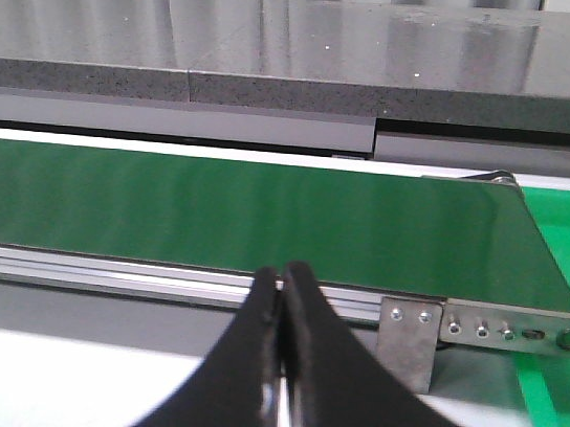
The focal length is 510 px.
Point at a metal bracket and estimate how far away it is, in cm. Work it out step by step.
Position in the image: (410, 321)
Opposite edges: (377, 341), (435, 347)
Size in the image = sqrt((435 - 377)**2 + (347 - 341)**2) = 58 px
Actual size ~ 3.3 cm
Distance = focal length * actual size / size in the image = 510 * 3.3 / 58 = 29.0 cm
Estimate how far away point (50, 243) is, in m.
0.328
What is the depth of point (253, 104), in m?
0.600
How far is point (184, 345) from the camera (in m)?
0.348
